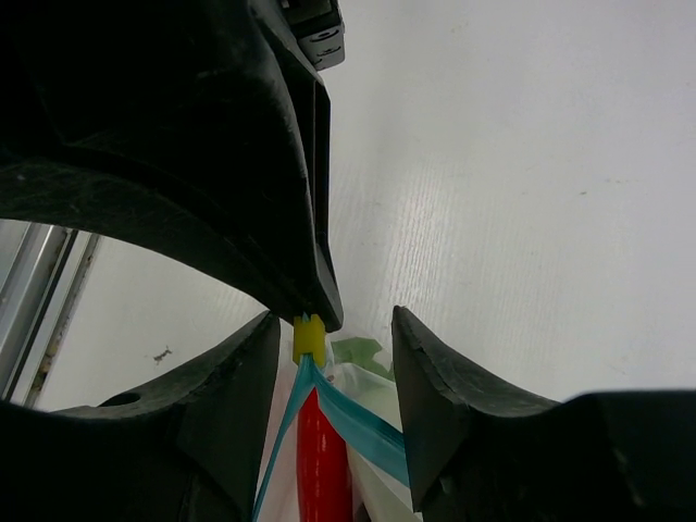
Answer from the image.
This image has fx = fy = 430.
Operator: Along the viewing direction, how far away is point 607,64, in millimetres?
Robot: 344 millimetres
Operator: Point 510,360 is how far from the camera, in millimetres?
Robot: 287 millimetres
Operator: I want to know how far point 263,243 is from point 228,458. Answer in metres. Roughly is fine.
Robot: 0.05 metres
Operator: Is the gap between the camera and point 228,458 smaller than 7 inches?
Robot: yep
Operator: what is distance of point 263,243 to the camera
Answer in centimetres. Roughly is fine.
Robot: 10 centimetres
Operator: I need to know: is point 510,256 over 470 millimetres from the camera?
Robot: nope
